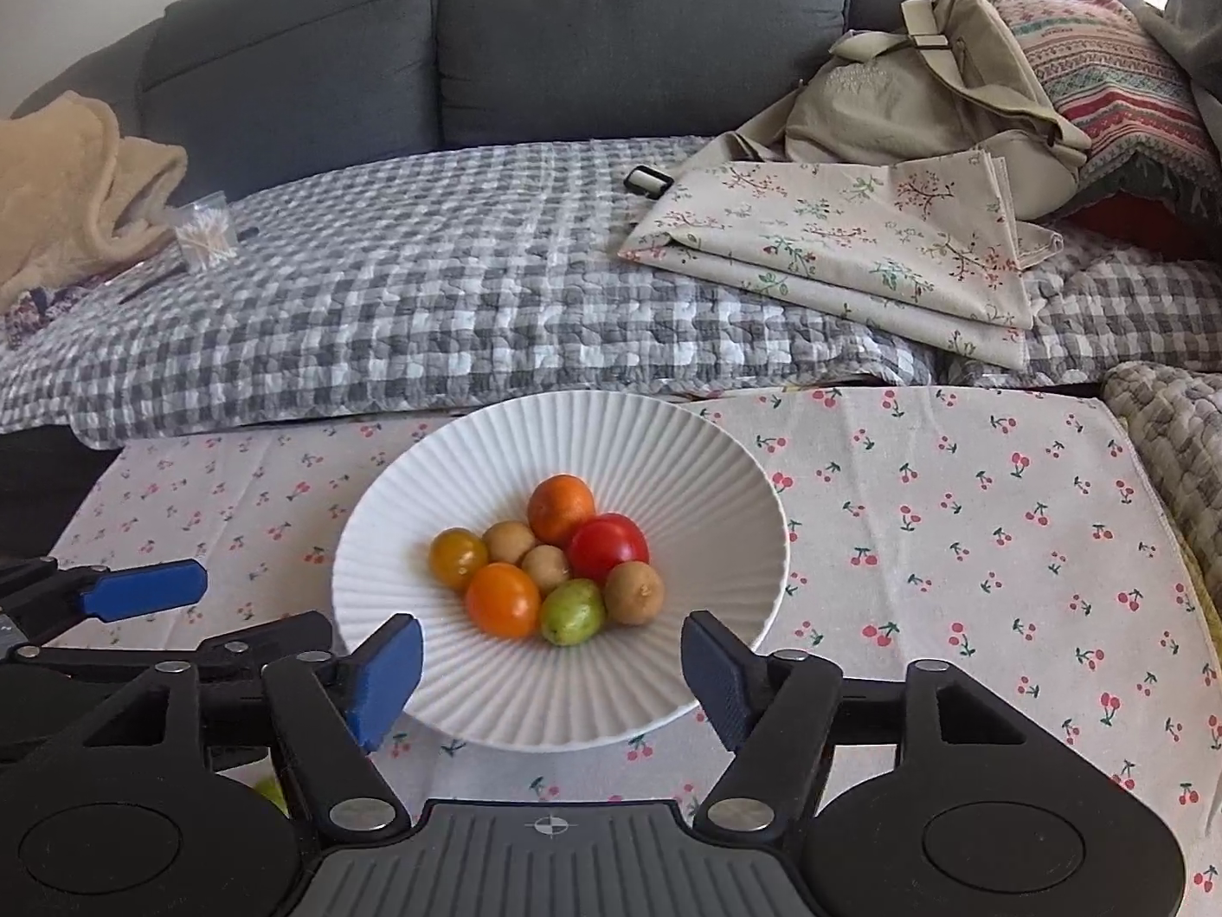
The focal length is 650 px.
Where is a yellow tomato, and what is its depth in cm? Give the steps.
Pixel: (459, 558)
Edge pixels: (436, 581), (473, 533)
Apparent size = √((473 - 436)² + (581 - 533)²) = 61 px
Physical size ≈ 2.9 cm
Distance from the camera = focal length × physical size / apparent size = 650 × 2.9 / 61 = 30.9 cm
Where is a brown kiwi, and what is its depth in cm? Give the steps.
Pixel: (633, 593)
Edge pixels: (633, 561), (633, 626)
Apparent size = 626 - 561 = 65 px
Physical size ≈ 2.9 cm
Distance from the camera = focal length × physical size / apparent size = 650 × 2.9 / 65 = 29.0 cm
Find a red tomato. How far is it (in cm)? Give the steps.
Pixel: (609, 548)
Edge pixels: (571, 567), (640, 529)
Apparent size = √((640 - 571)² + (567 - 529)²) = 79 px
Physical size ≈ 3.7 cm
Distance from the camera = focal length × physical size / apparent size = 650 × 3.7 / 79 = 30.4 cm
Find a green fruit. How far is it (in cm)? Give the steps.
Pixel: (572, 613)
Edge pixels: (539, 622), (603, 605)
Apparent size = √((603 - 539)² + (622 - 605)²) = 66 px
Physical size ≈ 2.9 cm
Distance from the camera = focal length × physical size / apparent size = 650 × 2.9 / 66 = 28.6 cm
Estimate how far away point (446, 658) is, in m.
0.276
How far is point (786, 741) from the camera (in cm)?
7.0
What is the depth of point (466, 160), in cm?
76.2
